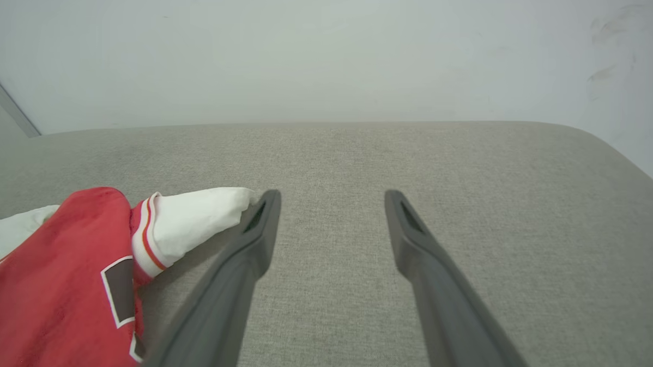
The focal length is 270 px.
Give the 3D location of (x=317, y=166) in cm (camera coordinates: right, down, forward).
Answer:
(-1.1, -2.1, 32.5)

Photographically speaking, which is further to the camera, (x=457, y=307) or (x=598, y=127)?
(x=598, y=127)

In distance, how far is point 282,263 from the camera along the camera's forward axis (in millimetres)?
225

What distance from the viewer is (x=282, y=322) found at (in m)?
0.190

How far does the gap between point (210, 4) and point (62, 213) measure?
1.474 feet

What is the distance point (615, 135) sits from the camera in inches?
22.13

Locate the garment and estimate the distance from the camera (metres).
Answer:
[52,294], 0.170 metres

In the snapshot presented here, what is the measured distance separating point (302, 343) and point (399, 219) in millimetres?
140

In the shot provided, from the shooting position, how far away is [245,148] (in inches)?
14.76

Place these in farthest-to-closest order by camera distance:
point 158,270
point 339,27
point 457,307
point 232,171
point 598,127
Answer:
point 598,127, point 339,27, point 232,171, point 158,270, point 457,307

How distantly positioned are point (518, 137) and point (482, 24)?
0.241 meters

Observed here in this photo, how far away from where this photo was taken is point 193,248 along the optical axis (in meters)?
0.224

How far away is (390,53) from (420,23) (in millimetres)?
71

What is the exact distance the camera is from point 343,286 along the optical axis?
0.676 ft

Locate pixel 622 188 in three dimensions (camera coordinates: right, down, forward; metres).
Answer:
(0.328, 0.005, 0.275)

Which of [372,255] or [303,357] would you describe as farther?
[372,255]

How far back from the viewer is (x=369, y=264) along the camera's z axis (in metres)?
0.218

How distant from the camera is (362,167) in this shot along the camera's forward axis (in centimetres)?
31.8
